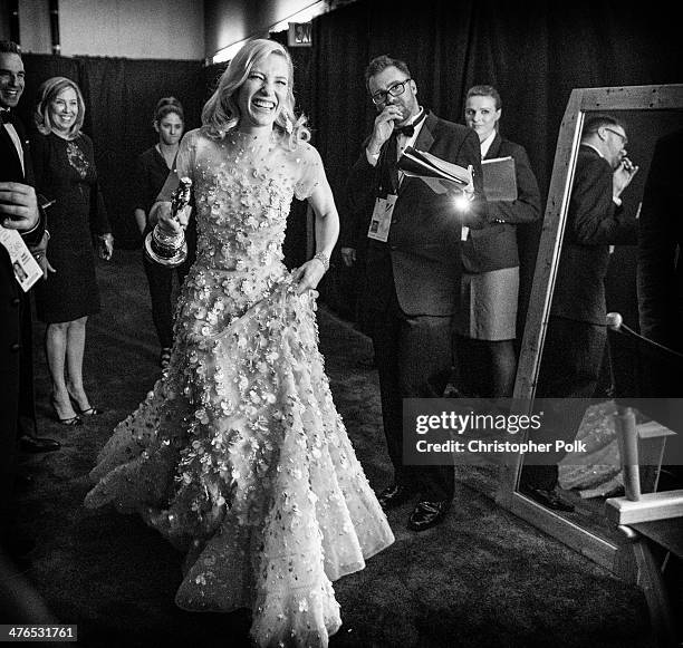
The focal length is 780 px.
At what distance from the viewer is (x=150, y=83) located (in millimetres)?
10633

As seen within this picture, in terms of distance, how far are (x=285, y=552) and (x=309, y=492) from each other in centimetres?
19

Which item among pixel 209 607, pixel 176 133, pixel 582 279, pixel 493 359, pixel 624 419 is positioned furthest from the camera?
pixel 176 133

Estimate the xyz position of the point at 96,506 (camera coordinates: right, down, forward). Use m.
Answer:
(-0.90, 0.67, 2.88)

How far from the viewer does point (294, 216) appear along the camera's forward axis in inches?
271

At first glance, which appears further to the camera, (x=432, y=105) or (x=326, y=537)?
(x=432, y=105)

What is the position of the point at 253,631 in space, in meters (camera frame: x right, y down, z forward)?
(-0.23, 0.80, 2.05)

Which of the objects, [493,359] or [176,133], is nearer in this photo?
[493,359]

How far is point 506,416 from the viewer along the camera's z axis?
3.09 m

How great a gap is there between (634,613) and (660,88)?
1.55 metres

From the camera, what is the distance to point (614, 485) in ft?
8.30

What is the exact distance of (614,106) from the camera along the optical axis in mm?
2494

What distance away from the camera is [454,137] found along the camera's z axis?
2705mm

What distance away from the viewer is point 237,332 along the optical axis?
240 centimetres

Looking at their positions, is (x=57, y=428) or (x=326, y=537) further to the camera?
(x=57, y=428)

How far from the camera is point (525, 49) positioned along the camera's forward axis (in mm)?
3916

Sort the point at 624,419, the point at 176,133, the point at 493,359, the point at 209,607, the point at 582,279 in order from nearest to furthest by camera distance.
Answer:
the point at 624,419 < the point at 209,607 < the point at 582,279 < the point at 493,359 < the point at 176,133

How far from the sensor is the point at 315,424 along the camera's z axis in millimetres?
2381

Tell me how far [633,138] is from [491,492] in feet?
4.88

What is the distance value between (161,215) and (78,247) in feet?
5.01

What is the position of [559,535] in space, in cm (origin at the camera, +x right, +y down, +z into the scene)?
(75, 73, 270)

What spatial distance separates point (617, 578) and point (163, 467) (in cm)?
151

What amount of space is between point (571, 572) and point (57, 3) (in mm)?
10225
